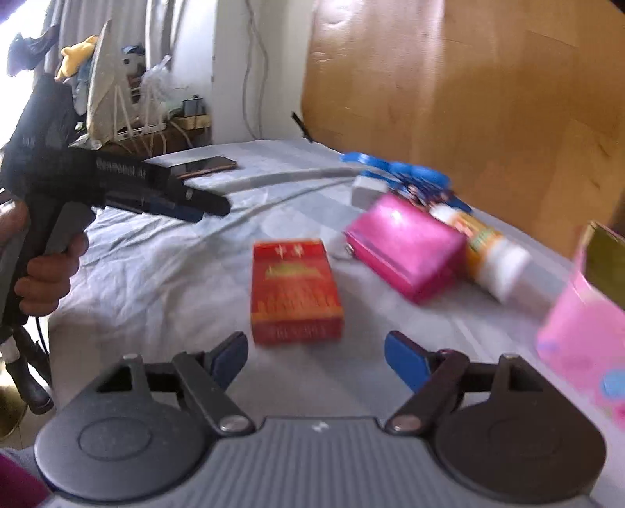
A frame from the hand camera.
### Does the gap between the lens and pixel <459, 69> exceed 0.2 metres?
yes

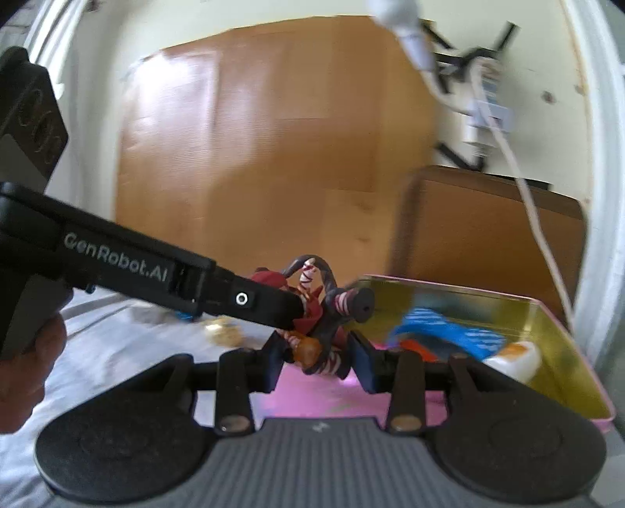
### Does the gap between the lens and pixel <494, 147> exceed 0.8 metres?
no

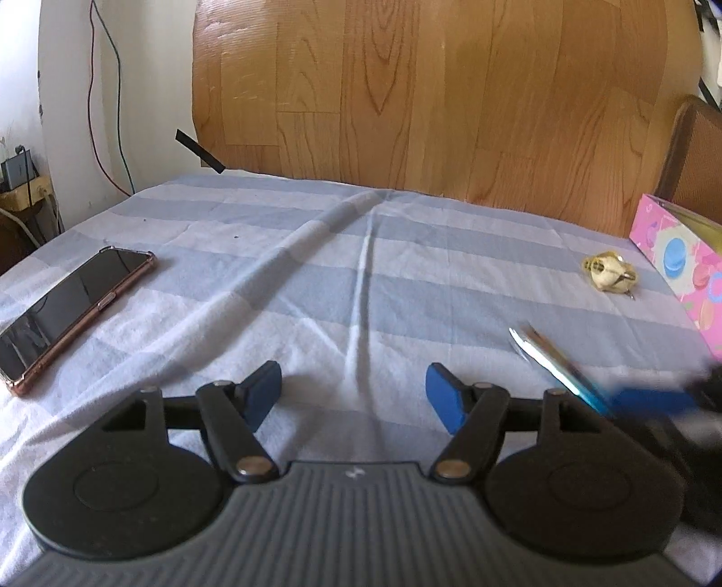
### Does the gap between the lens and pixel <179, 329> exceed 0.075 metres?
yes

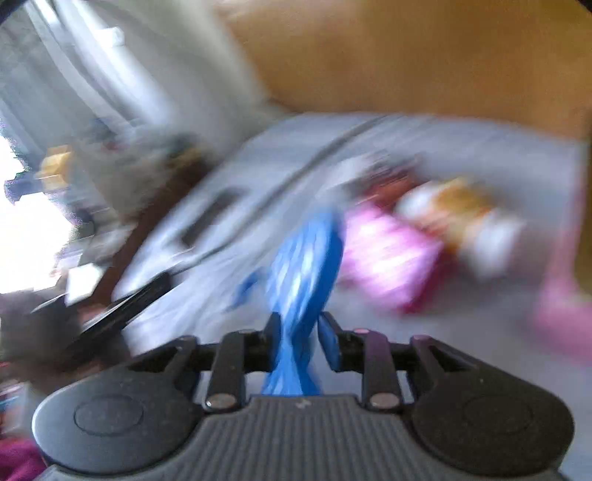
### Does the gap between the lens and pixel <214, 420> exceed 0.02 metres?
yes

